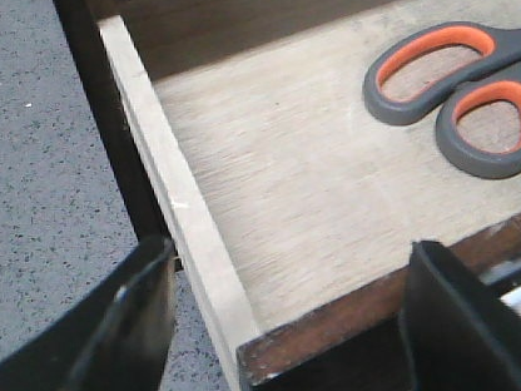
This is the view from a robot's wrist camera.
The remaining forward travel before the fingers are even with the scissors is 17 cm.
The remaining forward travel before the fingers are even with the drawer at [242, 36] is 20 cm.
Lining my fingers up with the drawer takes a sideways move of 2 cm to the left.
To line the gripper up with the scissors, it needs to move 11 cm to the right.
